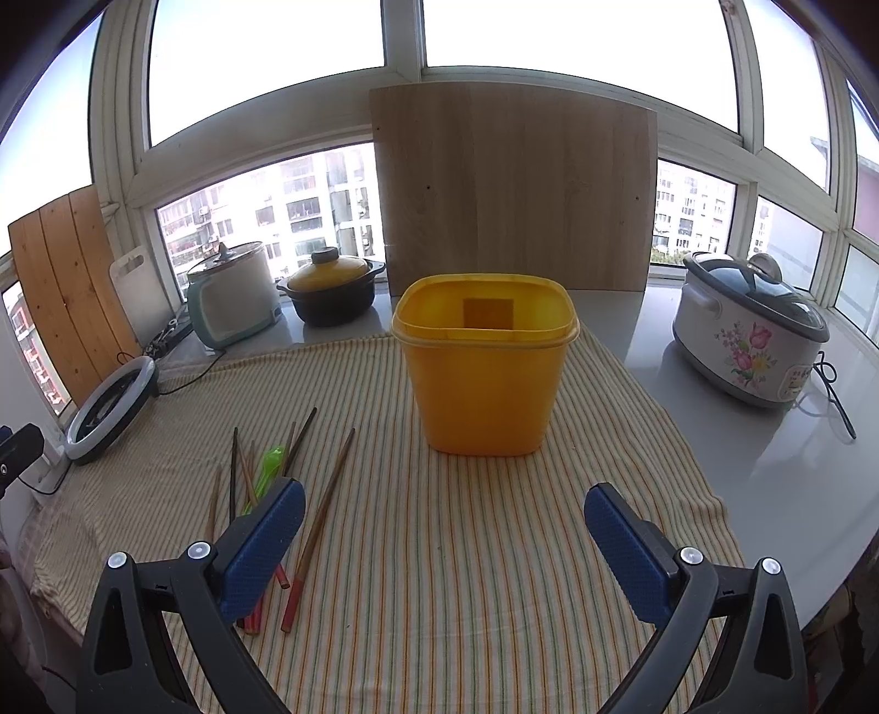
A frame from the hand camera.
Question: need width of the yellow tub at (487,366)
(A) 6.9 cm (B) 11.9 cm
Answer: B

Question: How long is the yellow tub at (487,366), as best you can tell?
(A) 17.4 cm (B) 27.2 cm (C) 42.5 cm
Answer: A

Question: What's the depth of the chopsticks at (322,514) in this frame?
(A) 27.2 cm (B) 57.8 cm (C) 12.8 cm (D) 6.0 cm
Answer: A

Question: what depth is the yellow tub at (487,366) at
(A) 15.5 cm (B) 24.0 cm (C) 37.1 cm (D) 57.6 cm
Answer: B

